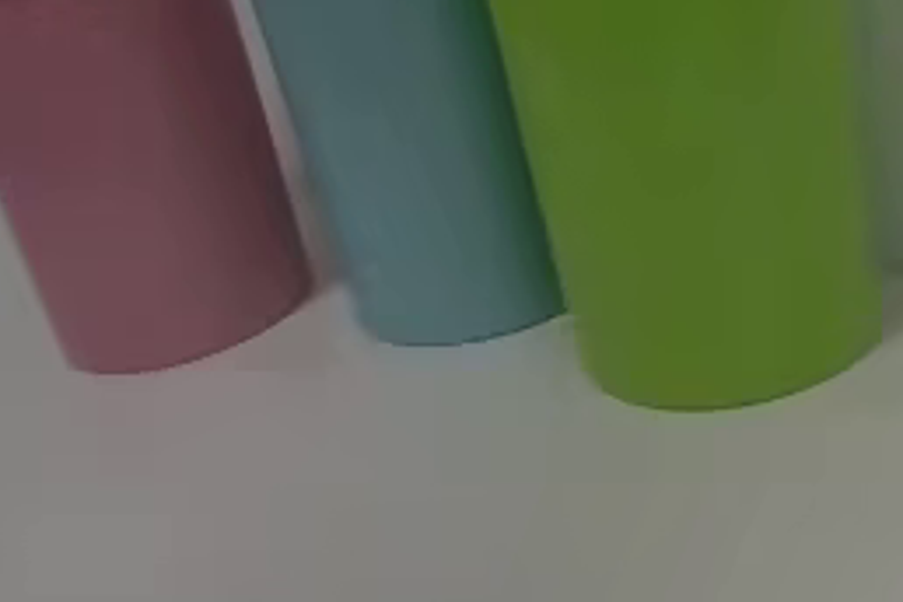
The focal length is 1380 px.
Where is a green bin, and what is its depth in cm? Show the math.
Position in the image: (684, 85)
Endpoints: (532, 165), (856, 93)
Size in the image = √((856 - 532)² + (165 - 93)²) = 332 px
Actual size ≈ 13.6 cm
Distance = focal length × actual size / size in the image = 1380 × 13.6 / 332 = 56.5 cm
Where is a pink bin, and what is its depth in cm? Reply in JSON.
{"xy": [124, 124], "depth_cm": 67.3}
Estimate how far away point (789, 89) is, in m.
0.53
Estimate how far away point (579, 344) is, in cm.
63.7
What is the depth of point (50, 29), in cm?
64.7
